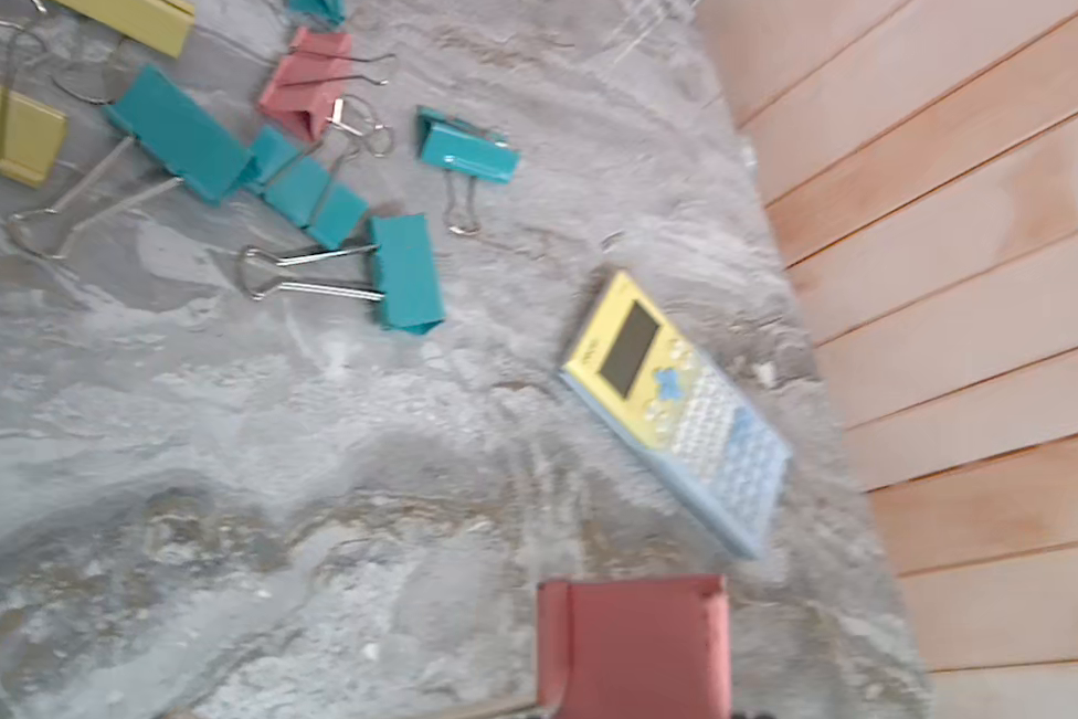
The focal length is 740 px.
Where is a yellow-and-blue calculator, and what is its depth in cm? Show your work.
Location: (643, 374)
Endpoints: (588, 318), (775, 512)
Size in pixels = √((775 − 588)² + (512 − 318)²) = 269 px
Physical size ≈ 16.3 cm
Distance = focal length × physical size ÷ size in pixels = 740 × 16.3 ÷ 269 = 44.8 cm
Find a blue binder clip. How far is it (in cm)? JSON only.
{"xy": [407, 277], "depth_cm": 33.1}
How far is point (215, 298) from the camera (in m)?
0.288
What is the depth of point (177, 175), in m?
0.283
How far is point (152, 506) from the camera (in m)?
0.254
